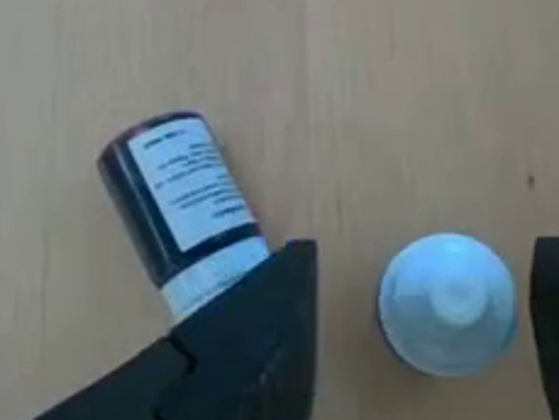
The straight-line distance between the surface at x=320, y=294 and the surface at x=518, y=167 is 4.0cm.
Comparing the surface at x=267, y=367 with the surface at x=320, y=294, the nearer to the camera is the surface at x=267, y=367.
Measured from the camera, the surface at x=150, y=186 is 12.1cm away.
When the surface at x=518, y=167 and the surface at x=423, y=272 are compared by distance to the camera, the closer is the surface at x=423, y=272.
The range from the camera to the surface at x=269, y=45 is 14.3cm.
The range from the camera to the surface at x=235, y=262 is 12.1cm.
